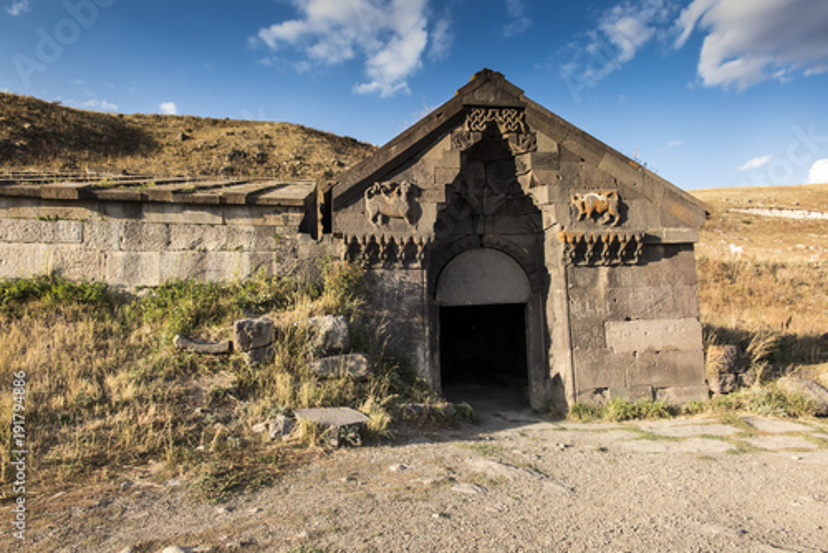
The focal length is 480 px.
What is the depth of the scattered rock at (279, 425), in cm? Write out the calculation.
Edge pixels: (268, 427), (293, 427)
Physical span: about 24.6 cm
Span in the image = 293 - 268 = 25 px
Depth = focal length * physical span / span in the image = 480 * 24.6 / 25 = 472.3 cm
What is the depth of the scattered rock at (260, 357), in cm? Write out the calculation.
Edge pixels: (244, 359), (274, 349)
Physical span: about 38.7 cm
Span in the image = sqrt((274 - 244)^2 + (359 - 349)^2) = 32 px
Depth = focal length * physical span / span in the image = 480 * 38.7 / 32 = 580.5 cm
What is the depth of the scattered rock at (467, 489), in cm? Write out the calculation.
Edge pixels: (452, 486), (485, 491)
Physical span: about 26.2 cm
Span in the image = sqrt((485 - 452)^2 + (491 - 486)^2) = 33 px
Depth = focal length * physical span / span in the image = 480 * 26.2 / 33 = 381.1 cm
